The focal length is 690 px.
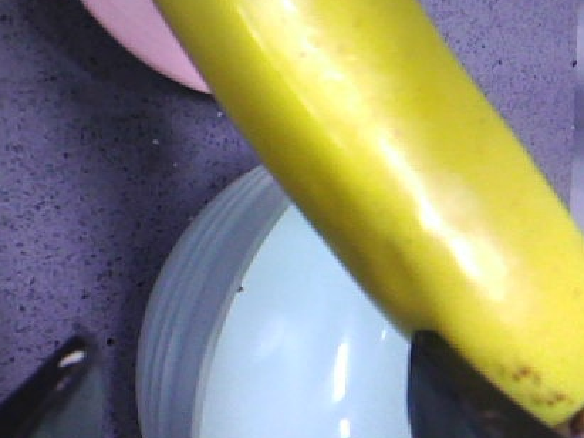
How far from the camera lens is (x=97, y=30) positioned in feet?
0.885

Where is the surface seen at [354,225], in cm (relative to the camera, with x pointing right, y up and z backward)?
(1.1, -0.1, -12.4)

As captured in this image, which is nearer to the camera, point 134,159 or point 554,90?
point 134,159

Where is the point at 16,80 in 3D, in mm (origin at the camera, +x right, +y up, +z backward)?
(-101, 51, -251)

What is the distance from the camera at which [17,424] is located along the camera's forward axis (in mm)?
84

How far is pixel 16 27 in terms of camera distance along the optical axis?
0.812ft

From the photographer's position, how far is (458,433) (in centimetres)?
9.6

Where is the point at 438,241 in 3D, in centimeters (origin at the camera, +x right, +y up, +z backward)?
(2.5, -0.4, -12.0)

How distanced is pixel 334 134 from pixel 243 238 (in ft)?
0.383

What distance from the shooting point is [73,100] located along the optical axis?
0.267 meters

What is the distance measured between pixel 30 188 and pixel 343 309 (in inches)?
7.13

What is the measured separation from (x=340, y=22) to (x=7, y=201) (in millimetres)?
181

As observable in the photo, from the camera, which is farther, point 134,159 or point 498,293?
point 134,159

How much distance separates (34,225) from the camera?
26.4cm

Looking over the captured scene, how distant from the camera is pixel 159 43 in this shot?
270 mm

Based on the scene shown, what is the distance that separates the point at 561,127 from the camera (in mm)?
565

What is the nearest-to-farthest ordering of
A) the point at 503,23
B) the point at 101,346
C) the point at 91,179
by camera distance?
the point at 101,346
the point at 91,179
the point at 503,23

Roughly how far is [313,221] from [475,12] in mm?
365

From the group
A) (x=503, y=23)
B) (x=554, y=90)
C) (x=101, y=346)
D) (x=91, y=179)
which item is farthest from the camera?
(x=554, y=90)

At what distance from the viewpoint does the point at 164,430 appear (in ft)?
0.775

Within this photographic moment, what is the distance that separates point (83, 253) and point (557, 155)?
1.368ft

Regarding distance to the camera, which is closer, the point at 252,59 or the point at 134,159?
the point at 252,59

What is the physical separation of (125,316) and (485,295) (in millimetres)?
211
